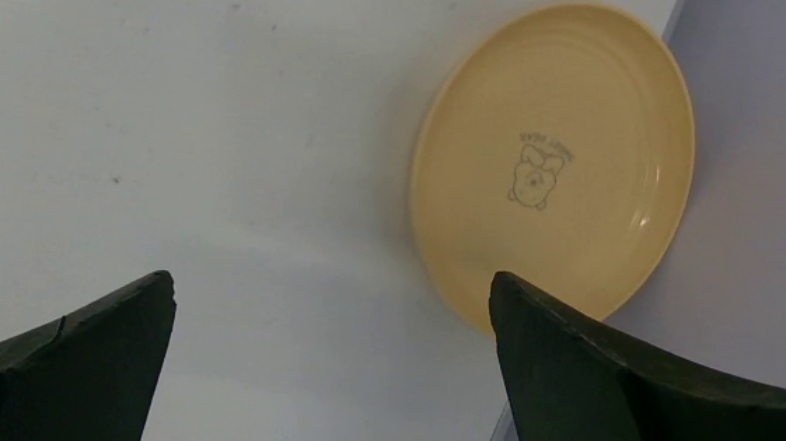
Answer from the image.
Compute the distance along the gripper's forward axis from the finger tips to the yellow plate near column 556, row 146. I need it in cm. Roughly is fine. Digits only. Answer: 17
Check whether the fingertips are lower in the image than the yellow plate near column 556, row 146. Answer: yes
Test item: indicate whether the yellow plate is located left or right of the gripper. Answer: right
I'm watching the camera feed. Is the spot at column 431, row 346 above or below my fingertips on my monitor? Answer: below
